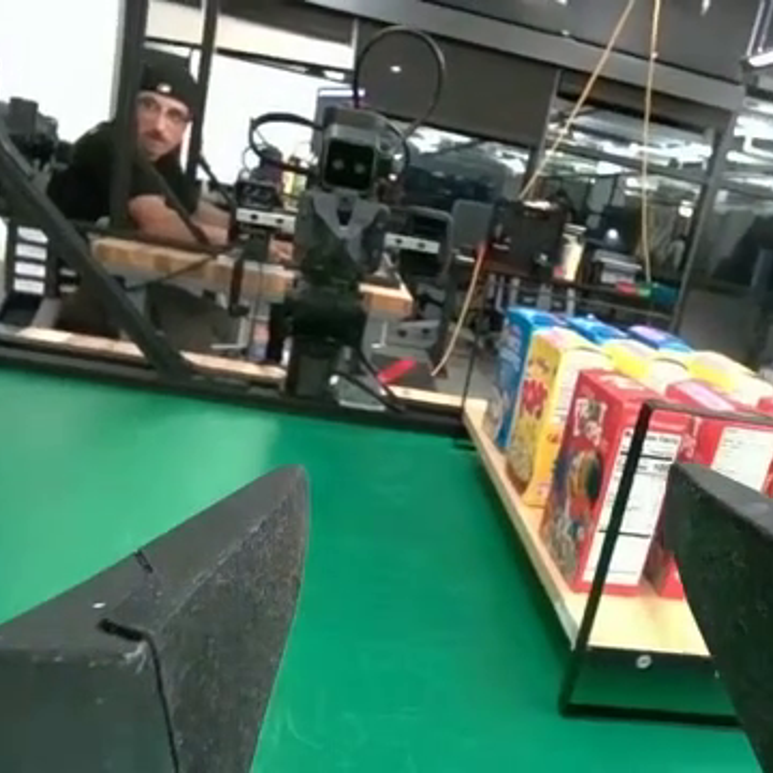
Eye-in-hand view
I need to move sideways to line up with the box @ (x=563, y=355), and the move is 77 mm to the right.
